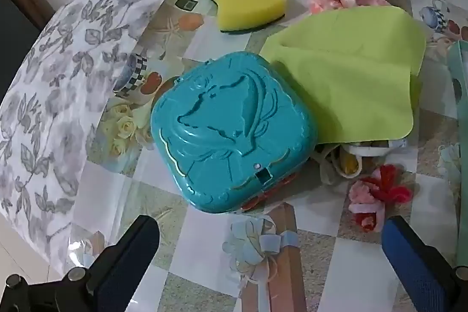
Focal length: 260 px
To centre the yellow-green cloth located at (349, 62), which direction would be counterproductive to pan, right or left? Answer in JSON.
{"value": "left"}
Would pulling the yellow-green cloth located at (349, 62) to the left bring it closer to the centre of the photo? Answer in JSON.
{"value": "yes"}
